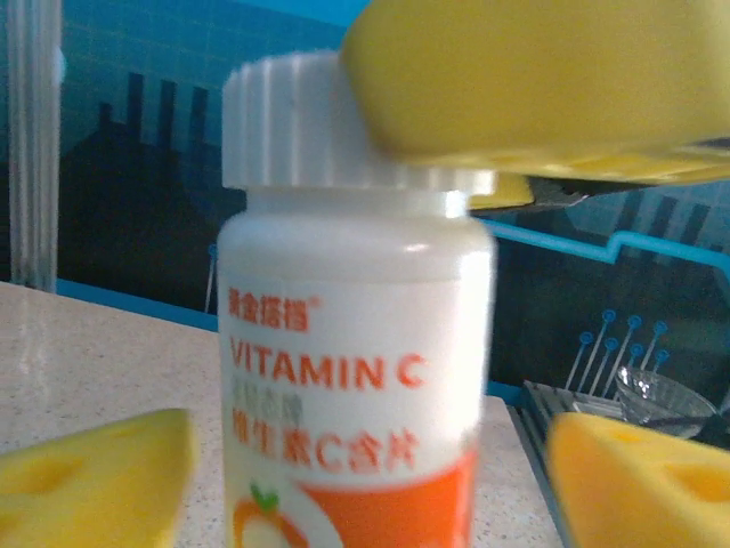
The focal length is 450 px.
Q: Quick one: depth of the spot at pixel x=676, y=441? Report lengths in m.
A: Approximately 0.076 m
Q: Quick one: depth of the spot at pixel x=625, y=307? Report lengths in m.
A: Approximately 0.604 m
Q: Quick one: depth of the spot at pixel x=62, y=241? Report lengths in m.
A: Approximately 0.641 m
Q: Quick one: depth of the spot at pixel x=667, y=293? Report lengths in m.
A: Approximately 0.595 m
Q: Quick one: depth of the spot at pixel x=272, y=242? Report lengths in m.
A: Approximately 0.054 m
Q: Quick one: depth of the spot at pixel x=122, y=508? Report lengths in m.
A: Approximately 0.068 m
